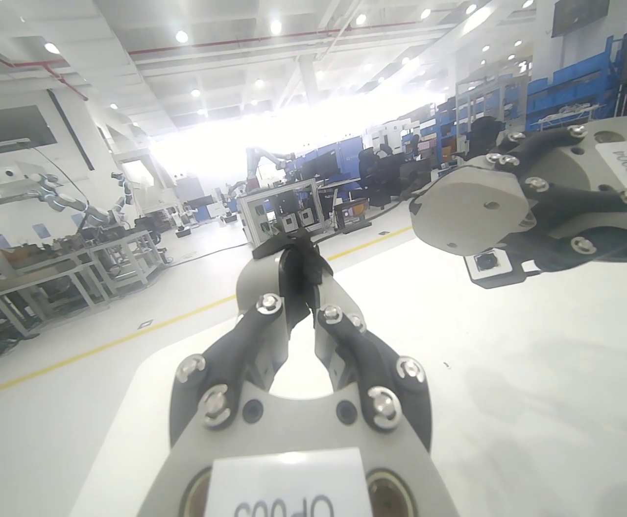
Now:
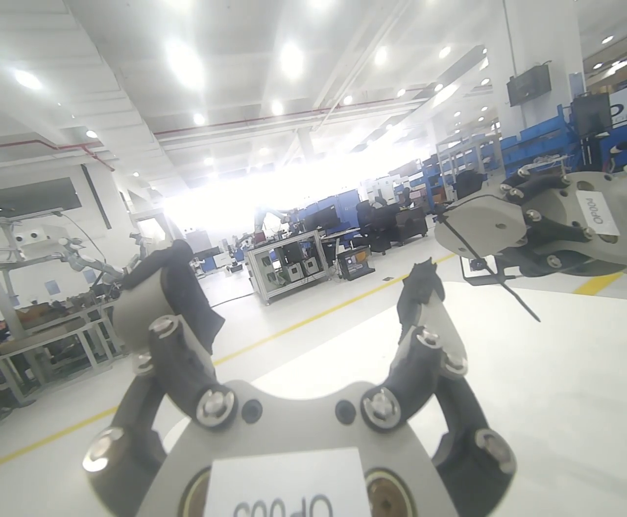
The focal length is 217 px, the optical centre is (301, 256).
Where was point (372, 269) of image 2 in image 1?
[369, 223]
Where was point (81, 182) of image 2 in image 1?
[51, 113]
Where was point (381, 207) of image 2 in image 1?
[385, 157]
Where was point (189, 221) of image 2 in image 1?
[179, 166]
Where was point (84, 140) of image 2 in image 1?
[45, 57]
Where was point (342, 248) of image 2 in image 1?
[339, 200]
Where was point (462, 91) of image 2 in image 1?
[497, 17]
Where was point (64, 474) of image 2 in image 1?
[71, 394]
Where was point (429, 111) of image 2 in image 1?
[455, 42]
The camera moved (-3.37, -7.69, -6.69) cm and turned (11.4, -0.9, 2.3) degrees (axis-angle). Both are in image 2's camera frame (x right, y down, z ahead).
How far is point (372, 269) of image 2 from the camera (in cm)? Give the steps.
Same point in image 1: (369, 223)
Lens distortion: small
With the camera's turn undone = (369, 223) rotated by (-11.4, 0.9, -2.3) degrees = (371, 264)
Shift in y = 264 - 269 = -5 px, too small to triangulate
Depth by eye ≈ 347.6 cm
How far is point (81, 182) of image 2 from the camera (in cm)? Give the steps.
Same point in image 1: (51, 113)
Lens distortion: small
With the camera's turn undone = (51, 113) rotated by (-11.4, 0.9, -2.3) degrees = (78, 179)
Shift in x = 78 - 81 = -3 px, too small to triangulate
Depth by eye ≈ 539.2 cm
